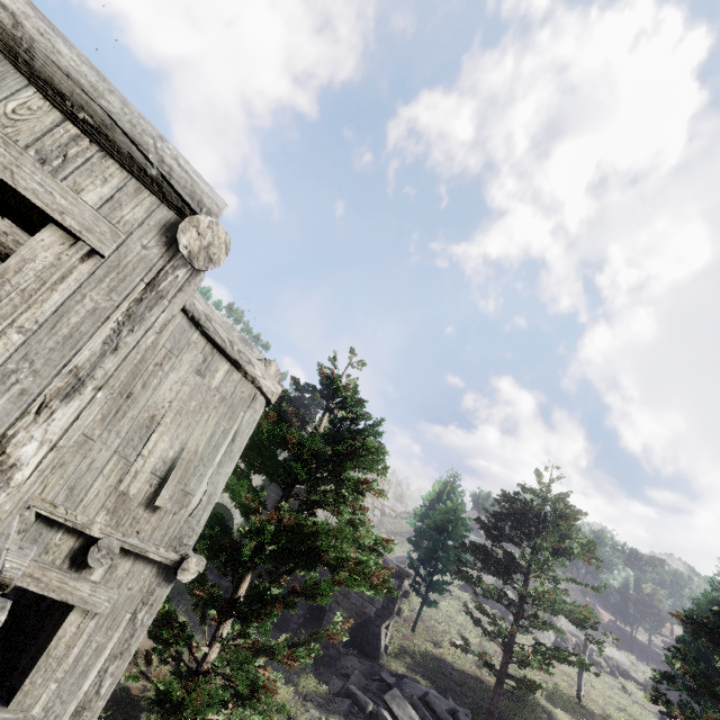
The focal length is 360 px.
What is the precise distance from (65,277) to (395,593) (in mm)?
8807

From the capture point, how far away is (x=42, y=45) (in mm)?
2268

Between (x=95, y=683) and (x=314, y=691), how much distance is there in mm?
13016

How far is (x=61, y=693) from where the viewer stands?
3.93 m

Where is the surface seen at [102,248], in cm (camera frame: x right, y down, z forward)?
(-171, -75, 240)

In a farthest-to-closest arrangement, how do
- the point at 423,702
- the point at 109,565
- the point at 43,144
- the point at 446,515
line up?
the point at 446,515, the point at 423,702, the point at 109,565, the point at 43,144

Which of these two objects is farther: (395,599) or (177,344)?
(395,599)

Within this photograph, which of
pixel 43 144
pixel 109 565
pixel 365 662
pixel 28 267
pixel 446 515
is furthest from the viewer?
pixel 446 515

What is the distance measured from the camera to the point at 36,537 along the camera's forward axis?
385cm

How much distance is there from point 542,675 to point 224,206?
3734 cm

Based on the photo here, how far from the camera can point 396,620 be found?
80.5 ft

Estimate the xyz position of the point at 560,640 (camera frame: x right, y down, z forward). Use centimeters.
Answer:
(2240, 3131, 4016)

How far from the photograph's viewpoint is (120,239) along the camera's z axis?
8.15 feet

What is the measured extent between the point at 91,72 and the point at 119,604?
5.34m

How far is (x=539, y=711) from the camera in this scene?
19125mm

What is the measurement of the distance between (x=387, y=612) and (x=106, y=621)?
58.7 ft

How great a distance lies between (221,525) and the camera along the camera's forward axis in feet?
26.4

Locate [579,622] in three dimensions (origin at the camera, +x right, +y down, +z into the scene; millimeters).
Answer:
(9302, 11111, 15227)

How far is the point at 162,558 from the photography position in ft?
14.9

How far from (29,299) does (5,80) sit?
1369 mm

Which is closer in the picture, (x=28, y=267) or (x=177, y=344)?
(x=28, y=267)

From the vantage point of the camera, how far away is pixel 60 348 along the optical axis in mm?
2264

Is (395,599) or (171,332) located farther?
(395,599)
